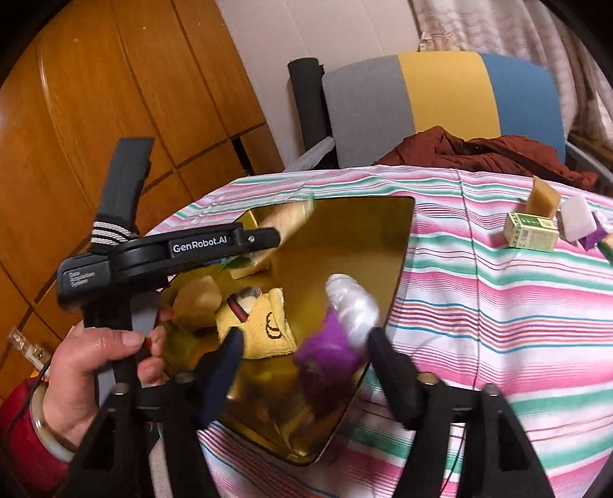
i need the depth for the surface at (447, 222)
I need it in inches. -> I'd say 10.1 in.
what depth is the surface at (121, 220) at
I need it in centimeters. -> Roughly 10.3 cm.
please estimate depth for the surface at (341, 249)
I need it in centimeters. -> 29.3 cm, roughly.
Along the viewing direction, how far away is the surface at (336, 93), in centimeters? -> The surface at (336, 93) sits about 82.6 cm away.
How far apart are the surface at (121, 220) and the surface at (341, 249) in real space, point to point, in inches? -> ~9.5 in
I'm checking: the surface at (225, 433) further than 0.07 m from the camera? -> yes
